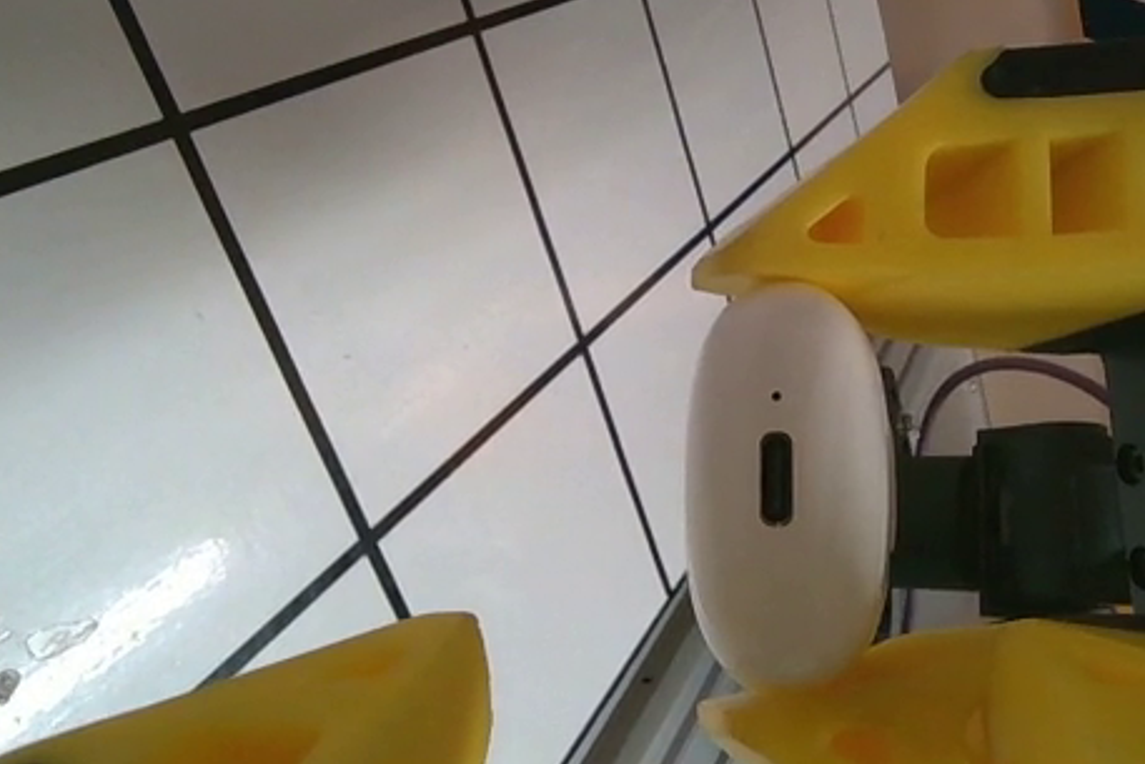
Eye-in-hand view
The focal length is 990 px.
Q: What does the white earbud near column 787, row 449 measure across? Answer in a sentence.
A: I'd estimate 2.0 centimetres.
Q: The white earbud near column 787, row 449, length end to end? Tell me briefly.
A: Maybe 3.9 centimetres.
